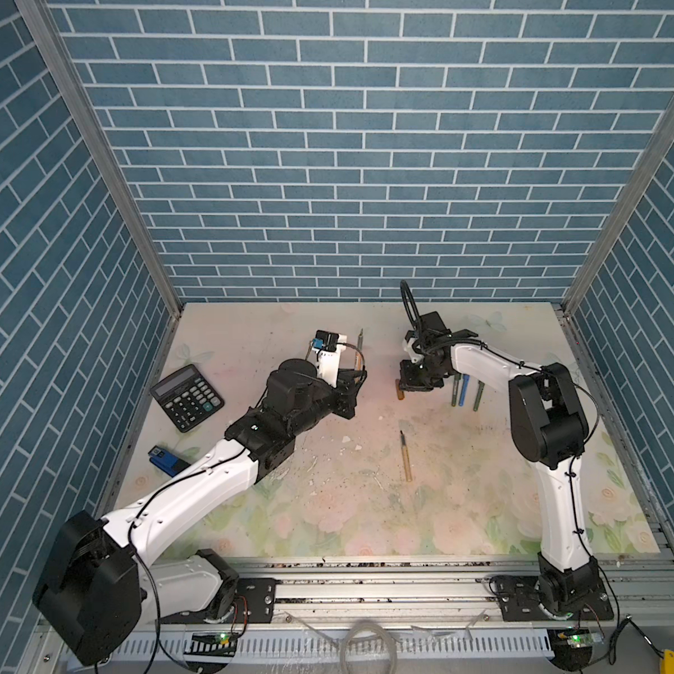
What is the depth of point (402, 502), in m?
0.87
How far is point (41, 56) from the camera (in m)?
0.75
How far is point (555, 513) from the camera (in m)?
0.62
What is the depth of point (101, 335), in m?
0.91
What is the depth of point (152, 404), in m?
1.02
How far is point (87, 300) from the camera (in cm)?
86.7
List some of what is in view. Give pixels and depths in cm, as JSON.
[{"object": "tan pen", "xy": [404, 445], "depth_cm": 94.9}, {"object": "black desk calculator", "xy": [185, 396], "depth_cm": 100.7}, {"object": "clear looped cable", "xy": [377, 627], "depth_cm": 74.0}, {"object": "aluminium base rail", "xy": [370, 610], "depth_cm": 74.6}, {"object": "blue stapler", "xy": [159, 457], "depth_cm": 89.2}]
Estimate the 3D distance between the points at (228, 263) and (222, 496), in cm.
77.7
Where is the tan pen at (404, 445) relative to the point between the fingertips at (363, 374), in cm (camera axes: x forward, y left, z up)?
17.2, -9.5, -17.6
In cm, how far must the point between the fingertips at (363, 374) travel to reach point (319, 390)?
12.5
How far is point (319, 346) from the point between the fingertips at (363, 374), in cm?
14.5
